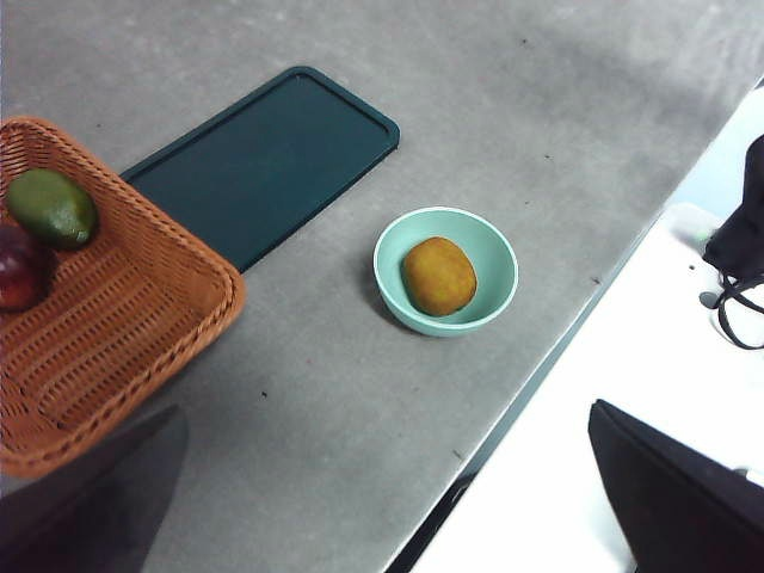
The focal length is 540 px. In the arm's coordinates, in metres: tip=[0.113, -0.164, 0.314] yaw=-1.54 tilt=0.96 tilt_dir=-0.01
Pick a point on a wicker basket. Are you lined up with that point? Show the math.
Wicker basket: pixel (147, 295)
Going straight down, the gripper lands: below the image
Gap right in the image ≈ -0.190 m
Gap up in the image ≈ 0.207 m
Image right, in the arm's axes = (cos(yaw), sin(yaw)) = (cos(-1.54), sin(-1.54)) = (0.031, -1.000)
Image up, in the arm's axes = (-sin(yaw), cos(yaw)) = (1.000, 0.031)
Move = gap right × image right + gap up × image up = -0.190 × (0.031, -1.000) + 0.207 × (1.000, 0.031) = (0.201, 0.196) m
Goal = tip + move = (0.113, -0.164) + (0.201, 0.196) = (0.314, 0.032) m
Length of the move = √(0.201² + 0.196²) = 0.281 m
Lined up (within 0.02 m)? 0.281 ≥ 0.02, so no
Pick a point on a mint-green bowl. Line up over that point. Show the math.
Mint-green bowl: pixel (490, 251)
Going straight down, the gripper lands: below the image
Gap right in the image ≈ 0.100 m
Gap up in the image ≈ 0.246 m
Image right, in the arm's axes = (cos(yaw), sin(yaw)) = (cos(-1.54), sin(-1.54)) = (0.031, -1.000)
Image up, in the arm's axes = (-sin(yaw), cos(yaw)) = (1.000, 0.031)
Move = gap right × image right + gap up × image up = 0.100 × (0.031, -1.000) + 0.246 × (1.000, 0.031) = (0.249, -0.092) m
Goal = tip + move = (0.113, -0.164) + (0.249, -0.092) = (0.362, -0.256) m
Length of the move = √(0.249² + (-0.092)²) = 0.265 m
Lined up before moving (within 0.02 m)? 0.265 ≥ 0.02, so no
